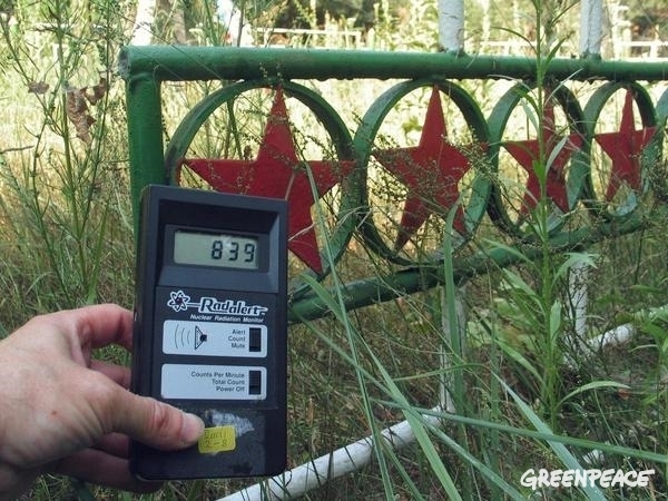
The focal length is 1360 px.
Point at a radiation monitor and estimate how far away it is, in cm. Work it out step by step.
Pixel: (213, 330)
Endpoints: (206, 192), (219, 477)
Size in pixels = sqrt((219 - 206)^2 + (477 - 192)^2) = 285 px
Physical size: about 14.0 cm
Distance = focal length * physical size / size in pixels = 1360 * 14.0 / 285 = 66.8 cm
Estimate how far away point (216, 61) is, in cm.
77.9
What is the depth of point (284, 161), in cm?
80.3
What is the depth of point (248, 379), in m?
0.67
